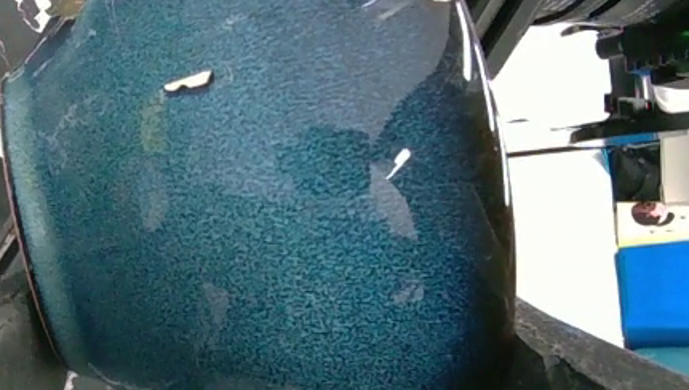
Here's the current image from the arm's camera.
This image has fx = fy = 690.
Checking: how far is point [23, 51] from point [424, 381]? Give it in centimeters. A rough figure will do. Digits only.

32

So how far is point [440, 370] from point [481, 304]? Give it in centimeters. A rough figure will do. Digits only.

1

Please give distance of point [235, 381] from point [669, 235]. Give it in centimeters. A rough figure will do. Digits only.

280

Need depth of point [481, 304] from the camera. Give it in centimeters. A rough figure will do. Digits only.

9

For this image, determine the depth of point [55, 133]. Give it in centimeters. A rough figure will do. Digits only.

10

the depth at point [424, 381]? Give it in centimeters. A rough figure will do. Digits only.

9

